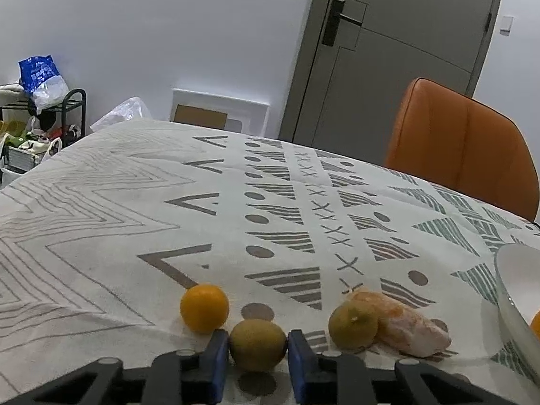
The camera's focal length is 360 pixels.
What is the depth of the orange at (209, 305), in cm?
18.0
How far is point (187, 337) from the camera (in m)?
0.17
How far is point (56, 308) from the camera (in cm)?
16.3
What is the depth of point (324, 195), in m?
0.34
